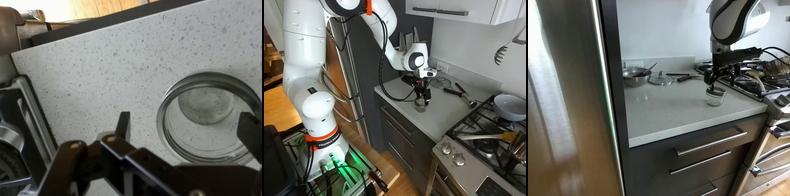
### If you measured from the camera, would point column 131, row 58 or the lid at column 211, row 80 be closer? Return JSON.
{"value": "lid at column 211, row 80"}

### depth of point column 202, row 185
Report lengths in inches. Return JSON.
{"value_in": 3.0}

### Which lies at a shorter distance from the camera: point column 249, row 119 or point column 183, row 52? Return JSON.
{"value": "point column 249, row 119"}

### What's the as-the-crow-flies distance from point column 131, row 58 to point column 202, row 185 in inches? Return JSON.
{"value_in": 7.0}

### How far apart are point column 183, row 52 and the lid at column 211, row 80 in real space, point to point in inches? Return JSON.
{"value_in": 1.7}

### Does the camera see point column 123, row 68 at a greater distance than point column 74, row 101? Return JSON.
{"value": false}

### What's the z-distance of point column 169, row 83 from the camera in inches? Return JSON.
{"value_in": 9.0}

